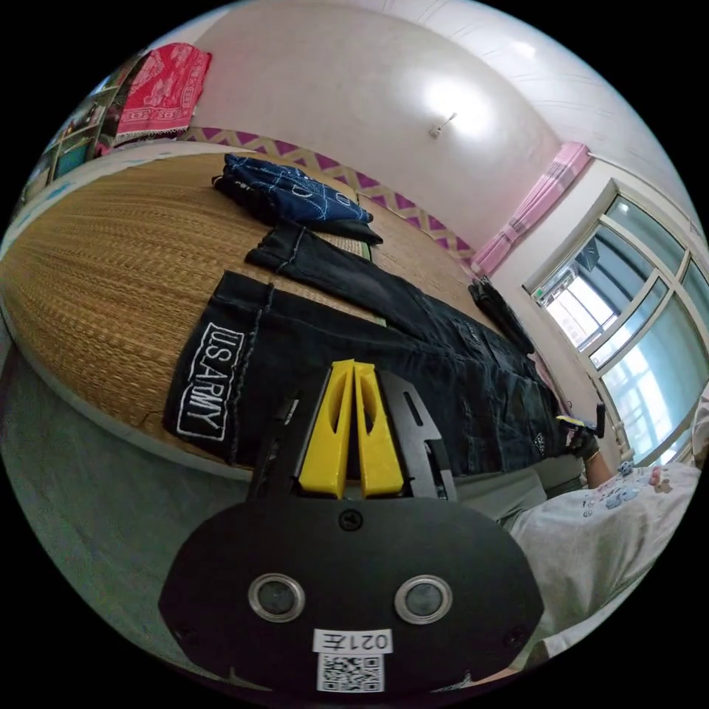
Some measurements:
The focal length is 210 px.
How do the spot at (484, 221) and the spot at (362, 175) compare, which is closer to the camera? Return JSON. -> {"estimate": "spot at (362, 175)"}
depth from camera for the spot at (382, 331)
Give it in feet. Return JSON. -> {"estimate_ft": 0.9}
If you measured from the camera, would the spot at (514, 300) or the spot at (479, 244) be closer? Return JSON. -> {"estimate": "spot at (514, 300)"}
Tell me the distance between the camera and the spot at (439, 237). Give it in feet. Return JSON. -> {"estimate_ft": 6.6}
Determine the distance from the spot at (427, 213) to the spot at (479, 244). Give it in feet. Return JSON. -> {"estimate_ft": 2.5}
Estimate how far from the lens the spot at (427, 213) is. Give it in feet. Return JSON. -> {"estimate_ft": 5.9}
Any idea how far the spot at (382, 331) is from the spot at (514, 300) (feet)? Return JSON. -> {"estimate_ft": 6.7}
